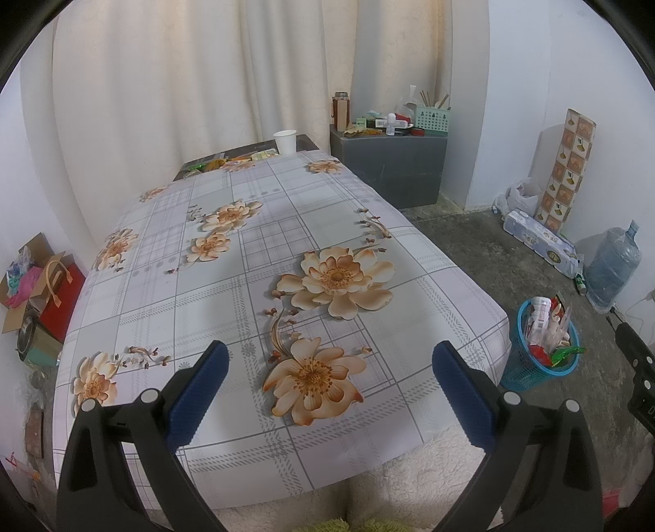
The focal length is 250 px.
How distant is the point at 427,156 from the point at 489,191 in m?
0.473

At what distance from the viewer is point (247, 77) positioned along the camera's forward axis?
0.743 meters

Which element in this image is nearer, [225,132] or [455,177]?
[225,132]

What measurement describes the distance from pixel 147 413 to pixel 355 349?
0.189 meters

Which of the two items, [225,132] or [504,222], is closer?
[225,132]

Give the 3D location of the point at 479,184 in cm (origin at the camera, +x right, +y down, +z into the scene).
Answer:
(82.2, -49.2, 112.3)

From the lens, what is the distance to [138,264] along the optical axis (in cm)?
33.6

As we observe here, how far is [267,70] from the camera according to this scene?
736mm

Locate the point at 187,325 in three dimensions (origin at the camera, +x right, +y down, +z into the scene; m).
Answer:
(-0.159, 0.056, 0.251)

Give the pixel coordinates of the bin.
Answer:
(536, 368)

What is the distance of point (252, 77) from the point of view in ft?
2.450

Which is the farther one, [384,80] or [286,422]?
[384,80]

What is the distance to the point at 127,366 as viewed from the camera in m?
0.208

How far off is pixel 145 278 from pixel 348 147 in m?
0.904

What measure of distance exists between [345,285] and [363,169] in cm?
90.0

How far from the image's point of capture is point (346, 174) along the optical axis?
0.493 metres

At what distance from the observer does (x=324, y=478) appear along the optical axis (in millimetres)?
152

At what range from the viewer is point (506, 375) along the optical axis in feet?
1.814
